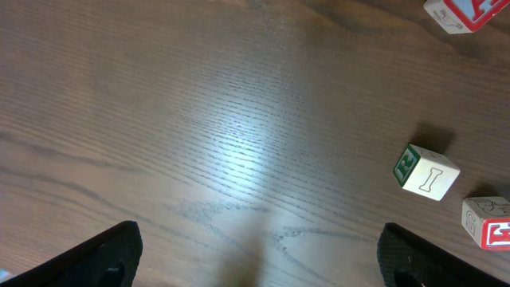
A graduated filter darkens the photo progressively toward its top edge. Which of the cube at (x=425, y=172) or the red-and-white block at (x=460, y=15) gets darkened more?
The red-and-white block.
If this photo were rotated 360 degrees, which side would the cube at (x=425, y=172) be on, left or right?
Right.
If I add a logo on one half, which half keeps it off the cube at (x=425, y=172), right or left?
Left.
